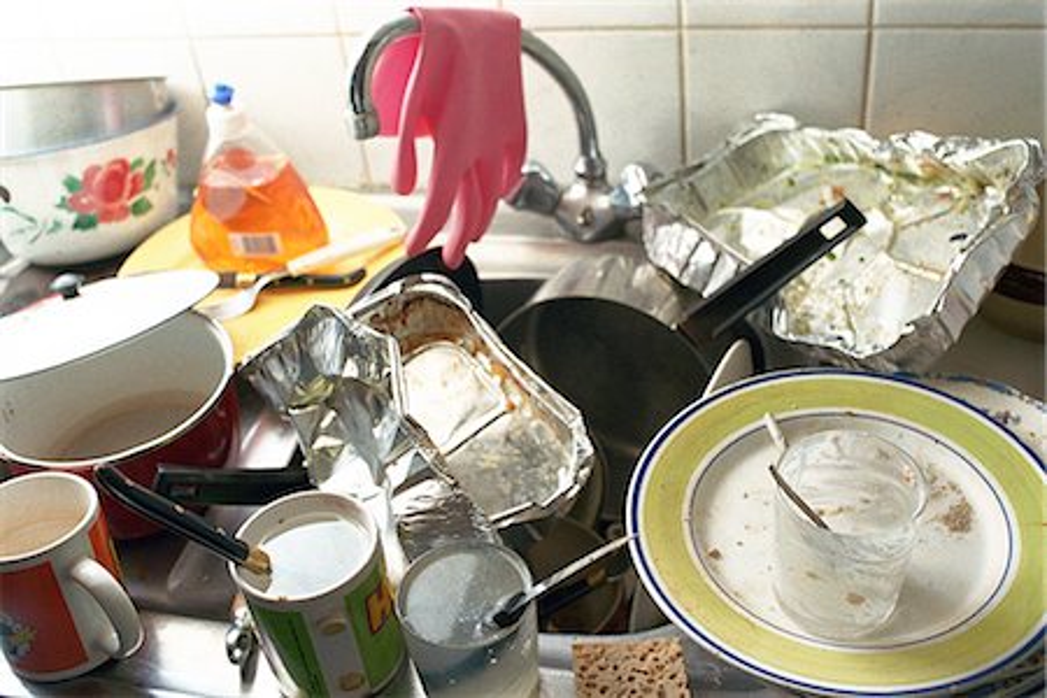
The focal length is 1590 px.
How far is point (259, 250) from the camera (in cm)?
127.0
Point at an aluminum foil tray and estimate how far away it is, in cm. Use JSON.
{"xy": [482, 403], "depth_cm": 106.1}
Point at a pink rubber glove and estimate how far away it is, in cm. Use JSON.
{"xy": [457, 119], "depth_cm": 115.6}
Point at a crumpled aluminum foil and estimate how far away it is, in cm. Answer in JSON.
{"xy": [364, 431], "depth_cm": 101.2}
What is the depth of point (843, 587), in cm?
89.8
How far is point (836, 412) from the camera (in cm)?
100.7
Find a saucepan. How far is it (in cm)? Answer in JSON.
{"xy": [647, 336], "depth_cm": 117.0}
